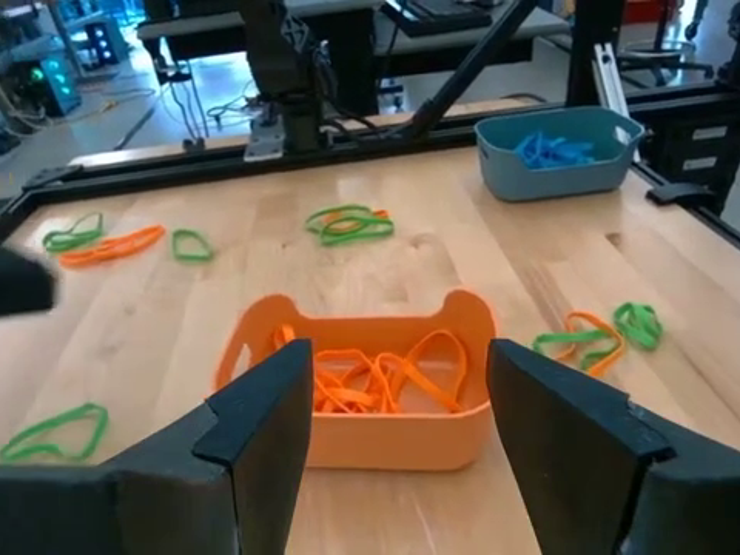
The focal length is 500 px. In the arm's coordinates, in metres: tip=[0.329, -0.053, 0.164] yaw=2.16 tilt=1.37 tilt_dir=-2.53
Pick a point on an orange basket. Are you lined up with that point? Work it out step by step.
Orange basket: at (424, 438)
Spot straight below the gripper: below the picture
Error right in the picture ~ 0.008 m
Error up in the picture ~ 0.086 m
Picture right, in the arm's axes = (cos(yaw), sin(yaw)) = (cos(2.16), sin(2.16)) = (-0.556, 0.831)
Picture up, in the arm's axes = (-sin(yaw), cos(yaw)) = (-0.831, -0.556)
Move = error right * picture right + error up * picture up = 0.008 * (-0.556, 0.831) + 0.086 * (-0.831, -0.556) = (-0.076, -0.041) m
Goal = tip + move = (0.329, -0.053) + (-0.076, -0.041) = (0.253, -0.094) m
Length of the move = sqrt((-0.076)**2 + (-0.041)**2) = 0.086 m
Lined up (within 0.02 m)? 0.086 >= 0.02, so no
